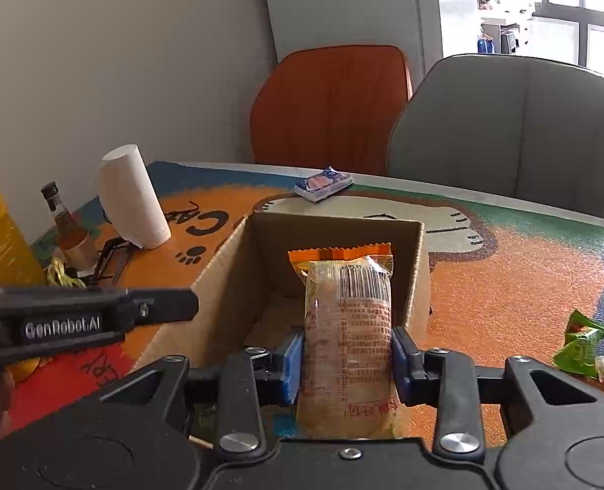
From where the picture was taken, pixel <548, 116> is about 20.7 in away.
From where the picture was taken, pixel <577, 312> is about 9.9 in away.
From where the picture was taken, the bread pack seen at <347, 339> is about 5.0 in away.
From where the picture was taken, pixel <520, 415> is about 2.5 in away.
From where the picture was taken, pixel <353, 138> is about 36.0 in away.
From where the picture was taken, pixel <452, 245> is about 15.9 in away.
